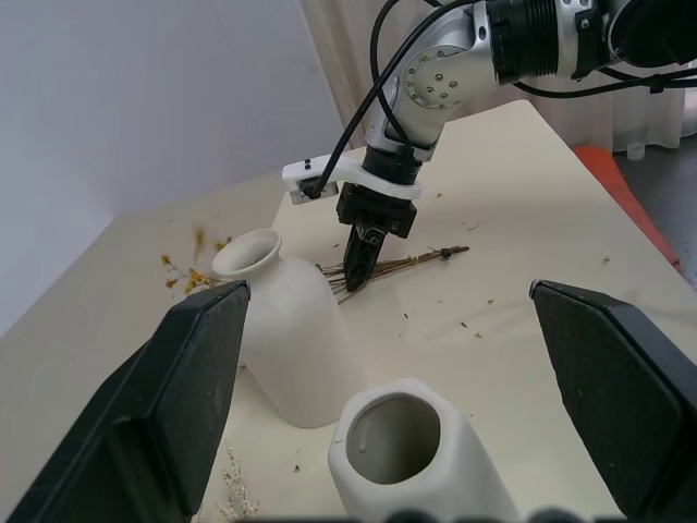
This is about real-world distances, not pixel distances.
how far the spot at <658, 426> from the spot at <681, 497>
about 0.4 inches

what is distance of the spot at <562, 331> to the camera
about 3.6 inches

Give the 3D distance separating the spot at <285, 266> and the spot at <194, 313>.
about 8.9 inches

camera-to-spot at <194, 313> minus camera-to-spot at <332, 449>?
about -3.1 inches

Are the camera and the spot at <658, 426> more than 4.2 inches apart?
no

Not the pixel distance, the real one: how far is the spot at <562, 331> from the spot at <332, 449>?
about 3.9 inches

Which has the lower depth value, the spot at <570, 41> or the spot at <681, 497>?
the spot at <681, 497>

